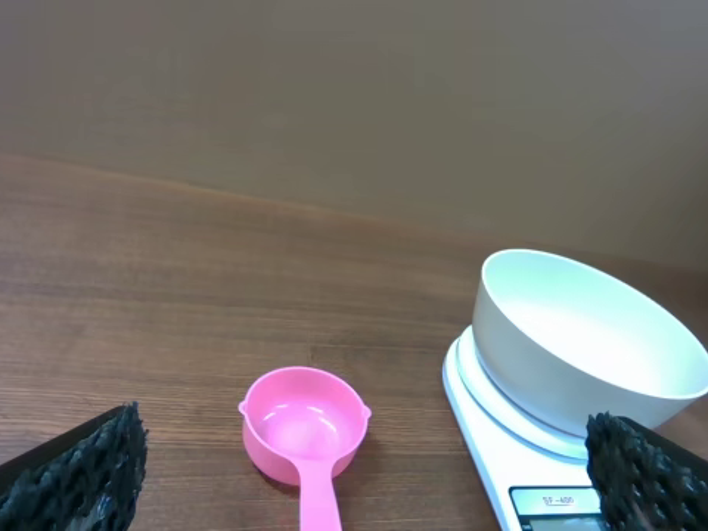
How far does the arm still need to advance before the fingertips are even with the bowl at <589, 353>?
A) 12.6 cm
B) 26.2 cm
C) 6.1 cm
B
how far the scale at <530, 457> from gripper fingers
A) 40.9 cm
B) 25.7 cm
B
Would the small pink plastic scoop at <307, 413> remain out ahead of the end effector after it moves 8 cm forward?
A) No
B) Yes
B
How far do the fingertips need to slide left or right to match up with the bowl at <589, 353>?
A) right: 18.0 cm
B) left: 18.0 cm
A
In this wrist-cam shot, is the small pink plastic scoop at <307, 413> on the left or the right side of the fingers?
A) left
B) right
A
